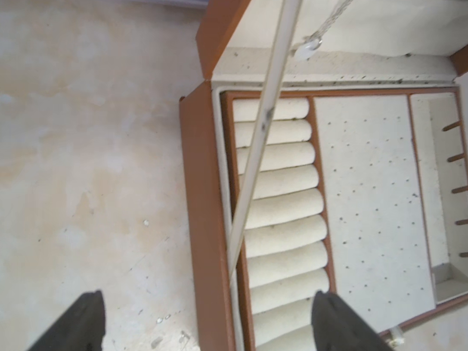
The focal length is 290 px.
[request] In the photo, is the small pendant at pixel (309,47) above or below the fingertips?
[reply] above
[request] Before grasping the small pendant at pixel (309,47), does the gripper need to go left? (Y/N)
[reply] N
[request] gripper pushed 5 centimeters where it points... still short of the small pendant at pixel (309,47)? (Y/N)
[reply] Y
